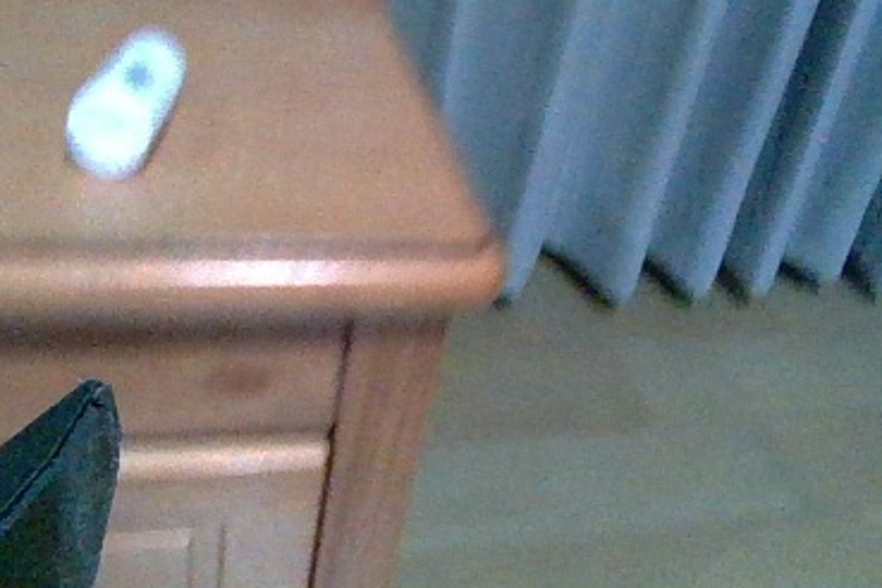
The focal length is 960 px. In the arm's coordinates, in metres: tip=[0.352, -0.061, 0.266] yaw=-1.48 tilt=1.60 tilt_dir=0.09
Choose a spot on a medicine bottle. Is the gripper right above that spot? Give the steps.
Medicine bottle: at (123, 101)
Going straight down, the gripper lands: below the picture
Offset right in the picture ~ -0.104 m
Offset up in the picture ~ 0.232 m
Picture right, in the arm's axes = (cos(yaw), sin(yaw)) = (cos(-1.48), sin(-1.48)) = (0.091, -0.996)
Picture up, in the arm's axes = (-sin(yaw), cos(yaw)) = (0.996, 0.091)
Move = offset right * picture right + offset up * picture up = -0.104 * (0.091, -0.996) + 0.232 * (0.996, 0.091) = (0.222, 0.125) m
Target = tip + move = (0.352, -0.061) + (0.222, 0.125) = (0.574, 0.064) m
Distance to move = sqrt(0.222**2 + 0.125**2) = 0.255 m
Lined up (within 0.02 m)? 0.255 >= 0.02, so no
